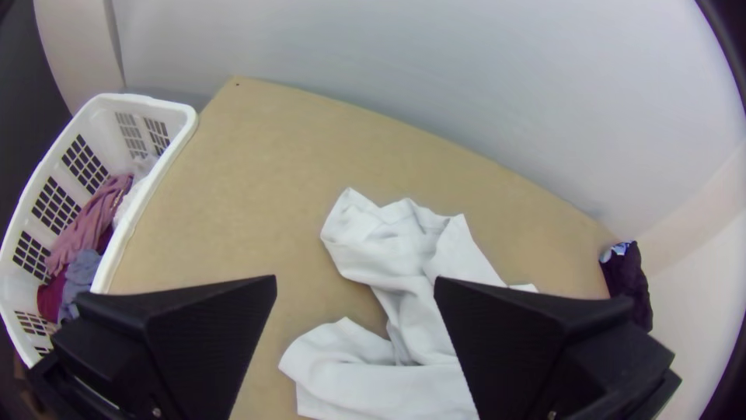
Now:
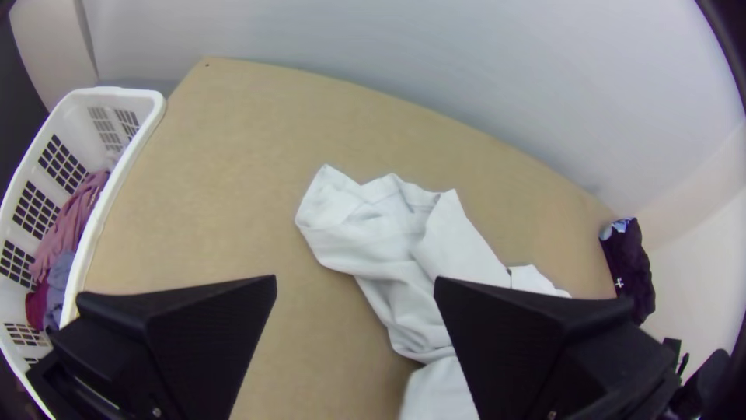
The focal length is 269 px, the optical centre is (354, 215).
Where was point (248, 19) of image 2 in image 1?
[278, 43]
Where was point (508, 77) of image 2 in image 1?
[516, 108]
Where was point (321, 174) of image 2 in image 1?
[345, 196]
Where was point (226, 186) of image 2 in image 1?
[257, 201]
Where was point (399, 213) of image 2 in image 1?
[412, 234]
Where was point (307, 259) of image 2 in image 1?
[330, 270]
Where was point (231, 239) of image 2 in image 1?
[261, 249]
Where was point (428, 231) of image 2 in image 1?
[438, 250]
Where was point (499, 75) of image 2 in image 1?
[507, 106]
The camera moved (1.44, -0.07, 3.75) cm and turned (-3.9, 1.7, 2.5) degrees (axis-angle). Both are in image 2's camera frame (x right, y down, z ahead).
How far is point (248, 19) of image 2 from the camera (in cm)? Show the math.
In image 1: (278, 43)
Lens distortion: too large to triangulate
Estimated depth: about 32.8 cm
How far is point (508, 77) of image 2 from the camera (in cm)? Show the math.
In image 1: (516, 108)
Lens distortion: too large to triangulate
Estimated depth: about 37.7 cm
